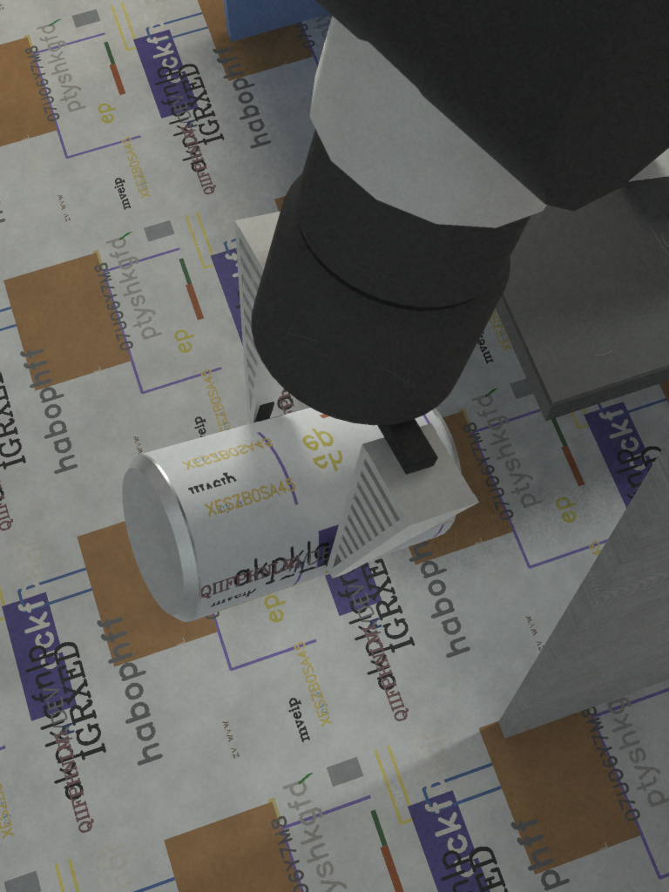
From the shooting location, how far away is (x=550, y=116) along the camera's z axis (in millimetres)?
271

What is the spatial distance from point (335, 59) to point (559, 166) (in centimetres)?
7.5

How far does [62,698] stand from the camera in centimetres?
152.0

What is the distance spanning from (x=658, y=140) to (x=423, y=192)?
60 millimetres

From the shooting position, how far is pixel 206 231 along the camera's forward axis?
69.06 inches

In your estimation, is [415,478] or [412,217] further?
[415,478]

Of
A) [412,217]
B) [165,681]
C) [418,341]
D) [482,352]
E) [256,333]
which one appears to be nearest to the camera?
[412,217]

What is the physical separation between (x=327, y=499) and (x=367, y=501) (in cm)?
5.1

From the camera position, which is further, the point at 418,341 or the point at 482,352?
the point at 482,352

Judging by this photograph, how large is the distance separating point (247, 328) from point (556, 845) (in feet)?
3.65

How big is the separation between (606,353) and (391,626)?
0.67 m

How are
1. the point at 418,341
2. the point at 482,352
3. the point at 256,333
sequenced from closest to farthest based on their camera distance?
the point at 418,341, the point at 256,333, the point at 482,352

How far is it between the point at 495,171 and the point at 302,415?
0.653ft

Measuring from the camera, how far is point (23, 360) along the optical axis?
1684mm

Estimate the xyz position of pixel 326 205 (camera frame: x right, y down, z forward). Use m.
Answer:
(-0.002, -0.067, 0.363)

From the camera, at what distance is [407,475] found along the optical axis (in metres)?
0.42

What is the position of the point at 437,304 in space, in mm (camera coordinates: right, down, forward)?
(30, -41, 376)

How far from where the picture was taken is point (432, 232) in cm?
35.0

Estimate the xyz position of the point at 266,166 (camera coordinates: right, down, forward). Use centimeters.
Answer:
(-9.3, -38.3, 179.2)

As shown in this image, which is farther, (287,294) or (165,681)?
(165,681)

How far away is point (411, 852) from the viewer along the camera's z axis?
145.2 cm

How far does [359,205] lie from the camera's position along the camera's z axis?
35.2 centimetres

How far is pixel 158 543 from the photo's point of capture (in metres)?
0.49
